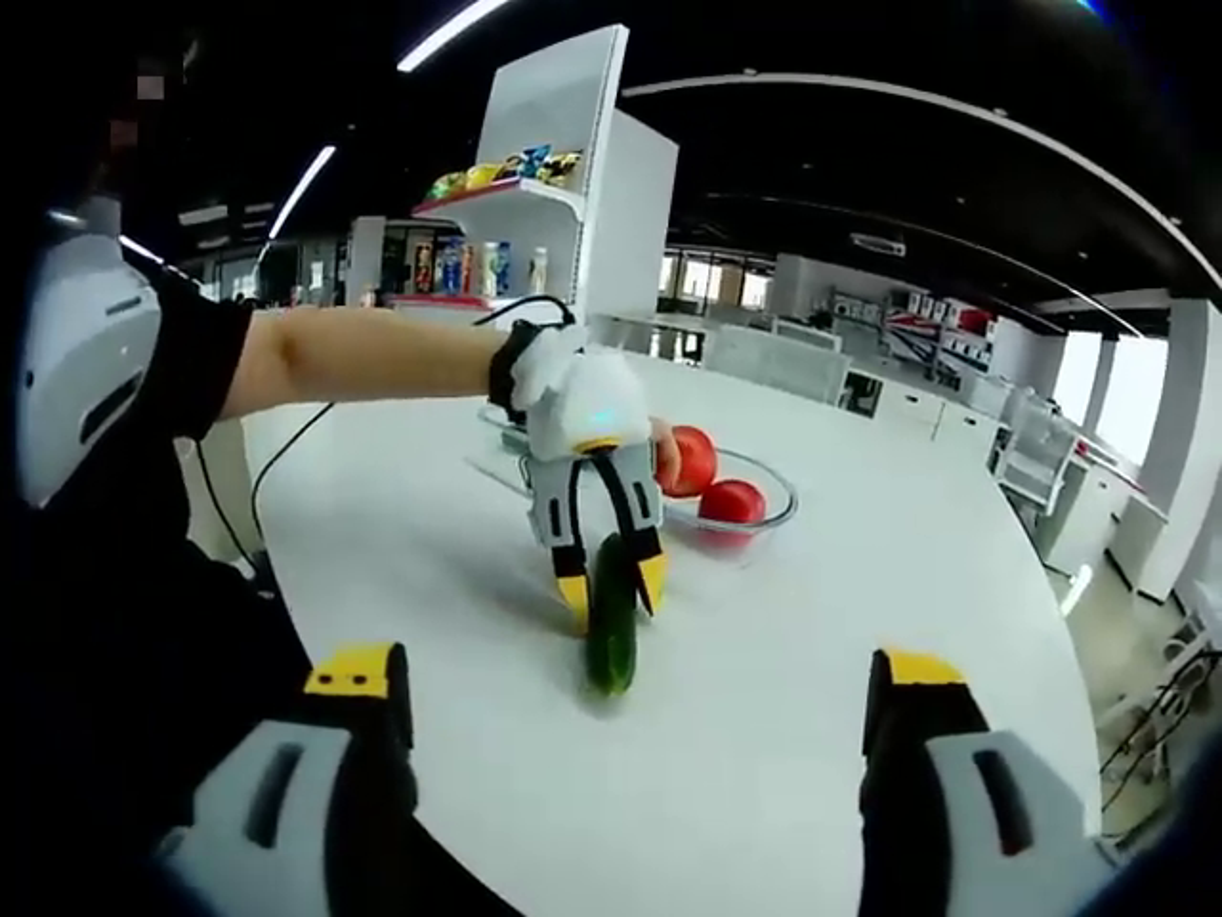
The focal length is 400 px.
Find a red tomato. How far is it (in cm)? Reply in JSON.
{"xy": [697, 453], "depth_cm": 38.7}
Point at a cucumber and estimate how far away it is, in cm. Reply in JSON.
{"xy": [613, 597], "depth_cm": 28.4}
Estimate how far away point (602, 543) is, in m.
0.35
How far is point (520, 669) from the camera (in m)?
0.24
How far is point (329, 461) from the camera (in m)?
0.45
